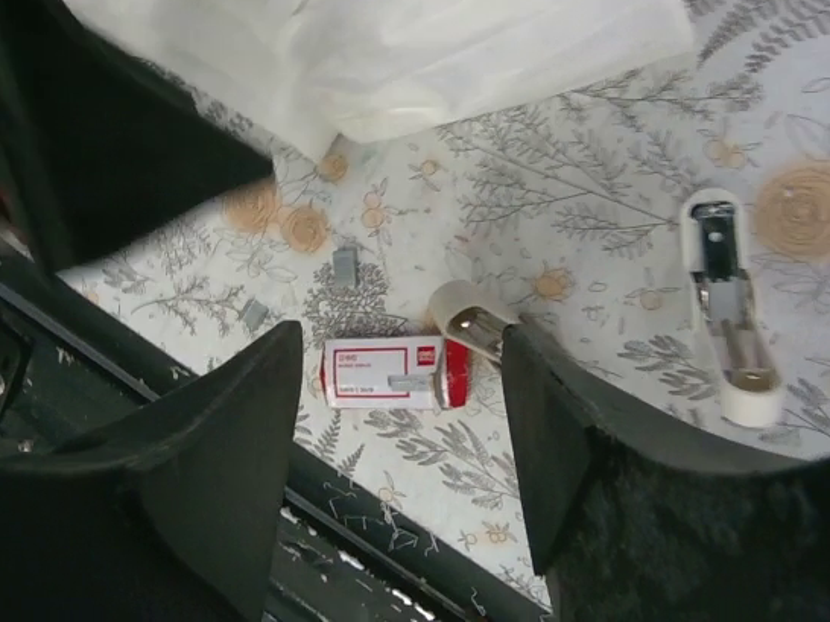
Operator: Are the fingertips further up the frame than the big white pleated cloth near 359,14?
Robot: no
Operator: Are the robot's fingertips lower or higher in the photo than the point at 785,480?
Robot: higher
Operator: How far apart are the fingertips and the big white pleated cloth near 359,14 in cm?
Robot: 20.4
